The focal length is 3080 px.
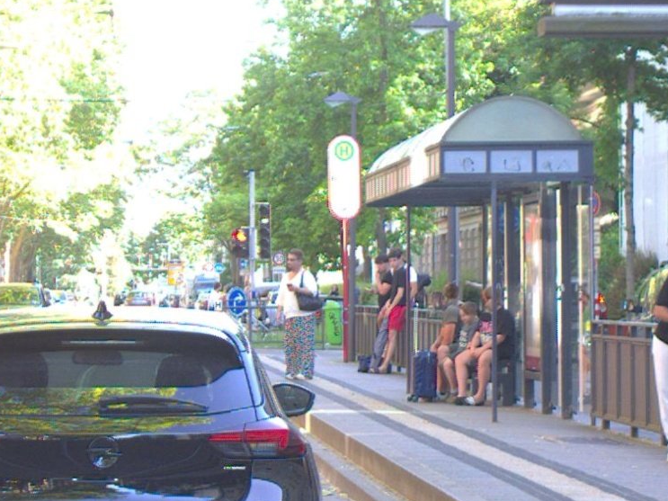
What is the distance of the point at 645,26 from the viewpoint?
1792cm

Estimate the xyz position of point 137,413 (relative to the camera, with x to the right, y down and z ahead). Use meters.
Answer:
(-0.71, 0.58, 11.15)

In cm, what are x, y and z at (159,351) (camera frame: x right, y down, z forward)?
(-66, 38, 1158)

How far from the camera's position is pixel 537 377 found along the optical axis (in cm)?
3240

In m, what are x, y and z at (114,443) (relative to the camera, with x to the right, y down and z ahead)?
(-0.80, 0.70, 11.18)

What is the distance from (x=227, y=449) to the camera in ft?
36.8

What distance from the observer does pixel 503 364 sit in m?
32.1

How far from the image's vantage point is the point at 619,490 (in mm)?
18393

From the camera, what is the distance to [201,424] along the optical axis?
11207mm

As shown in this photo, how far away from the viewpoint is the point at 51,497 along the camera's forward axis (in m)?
11.1

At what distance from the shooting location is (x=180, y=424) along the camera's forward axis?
1117 cm

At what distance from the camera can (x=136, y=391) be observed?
37.2 feet

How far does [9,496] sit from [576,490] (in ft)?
25.1

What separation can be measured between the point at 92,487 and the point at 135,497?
16 centimetres
